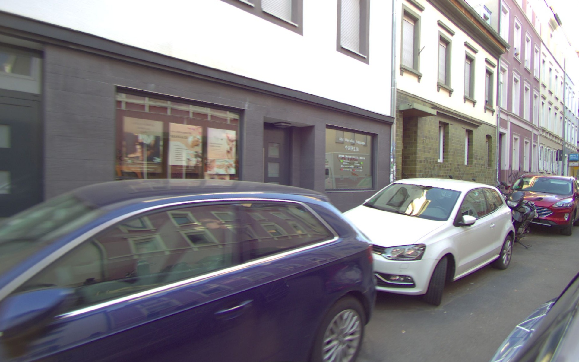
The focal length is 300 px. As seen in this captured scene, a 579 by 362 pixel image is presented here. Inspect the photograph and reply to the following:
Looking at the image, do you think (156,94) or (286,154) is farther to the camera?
(286,154)

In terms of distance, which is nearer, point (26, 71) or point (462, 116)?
point (26, 71)

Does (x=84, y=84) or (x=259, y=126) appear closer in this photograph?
(x=84, y=84)

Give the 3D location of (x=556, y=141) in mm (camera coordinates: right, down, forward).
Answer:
(23799, -3029, 26310)

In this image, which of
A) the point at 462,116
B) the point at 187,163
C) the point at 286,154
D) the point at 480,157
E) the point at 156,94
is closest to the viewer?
the point at 156,94

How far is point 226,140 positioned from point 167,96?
1.33 m

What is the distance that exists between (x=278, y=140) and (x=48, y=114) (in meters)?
4.48

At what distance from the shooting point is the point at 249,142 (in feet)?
19.8

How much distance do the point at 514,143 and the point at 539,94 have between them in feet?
26.8

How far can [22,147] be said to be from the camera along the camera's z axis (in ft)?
13.4

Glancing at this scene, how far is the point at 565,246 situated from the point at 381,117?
5208mm

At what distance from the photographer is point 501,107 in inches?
636

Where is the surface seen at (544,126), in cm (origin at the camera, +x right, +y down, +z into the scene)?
(2001, -379, 2314)

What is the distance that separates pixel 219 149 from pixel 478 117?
43.8 feet

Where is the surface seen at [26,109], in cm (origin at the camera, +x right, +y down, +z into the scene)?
(-353, -90, 408)

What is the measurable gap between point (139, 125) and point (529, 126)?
80.3 ft

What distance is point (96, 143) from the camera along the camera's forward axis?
434cm

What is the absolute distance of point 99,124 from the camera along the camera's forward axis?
4368mm

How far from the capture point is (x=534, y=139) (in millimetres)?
21172

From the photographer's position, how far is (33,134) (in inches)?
162

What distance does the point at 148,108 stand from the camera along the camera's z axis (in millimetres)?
5133

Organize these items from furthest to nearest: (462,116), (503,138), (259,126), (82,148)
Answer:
(503,138) → (462,116) → (259,126) → (82,148)

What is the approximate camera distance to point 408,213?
4.14 metres
